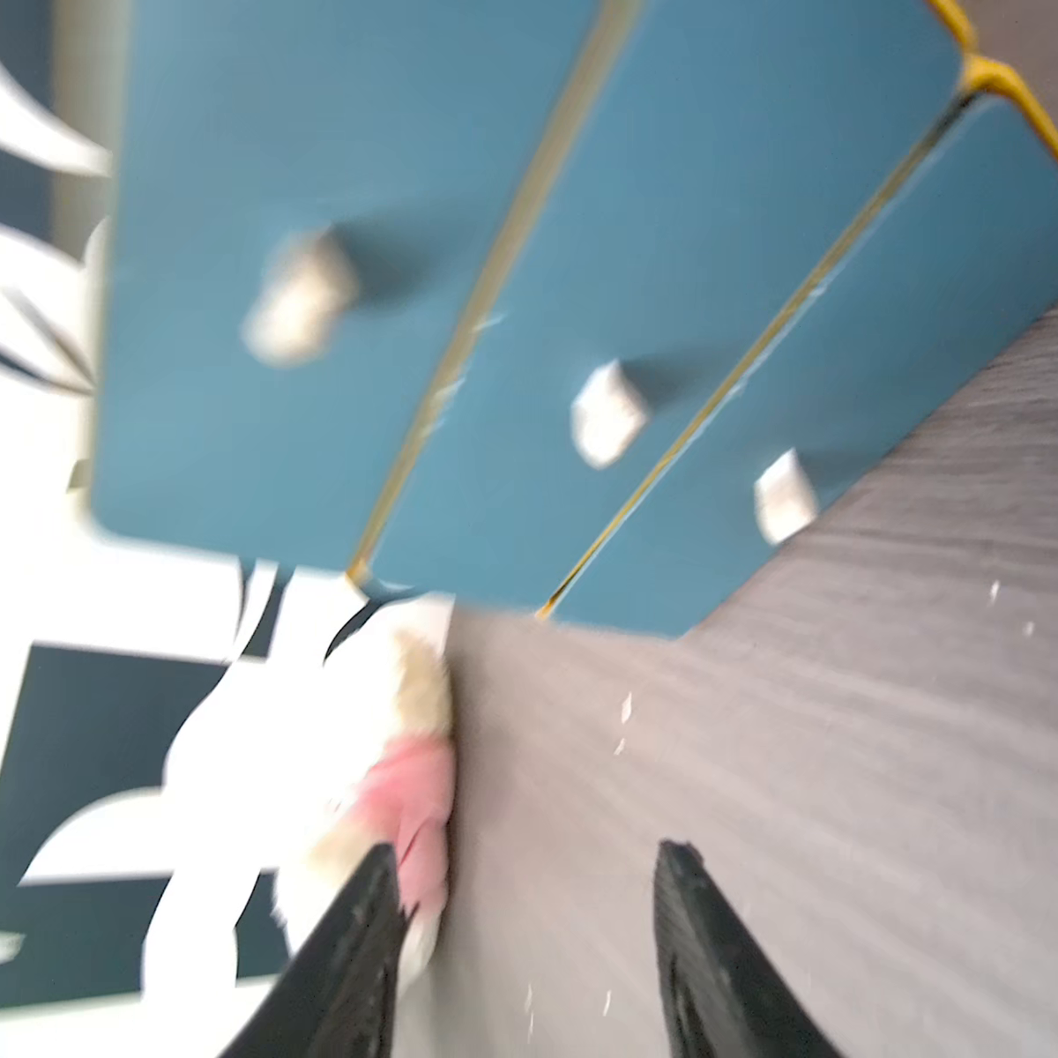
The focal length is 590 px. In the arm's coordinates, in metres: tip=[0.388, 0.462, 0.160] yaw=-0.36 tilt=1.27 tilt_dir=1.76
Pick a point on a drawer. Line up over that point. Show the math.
Drawer: pixel (985, 236)
Spot straight below the gripper: (999, 874)
Gap right in the image ≈ 0.064 m, ignoring height (the point only appears left of the landing spot because of the viewpoint)
Gap up in the image ≈ 0.131 m
Image right, in the arm's axes = (cos(yaw), sin(yaw)) = (cos(-0.36), sin(-0.36)) = (0.936, -0.352)
Image up, in the arm's axes = (-sin(yaw), cos(yaw)) = (0.352, 0.936)
Move = gap right × image right + gap up × image up = 0.064 × (0.936, -0.352) + 0.131 × (0.352, 0.936) = (0.106, 0.100) m
New position = tip + move = (0.388, 0.462) + (0.106, 0.100) = (0.494, 0.562) m
Length of the move = √(0.106² + 0.100²) = 0.146 m
Lined up to begin with (within 0.02 m)? 0.146 ≥ 0.02, so no
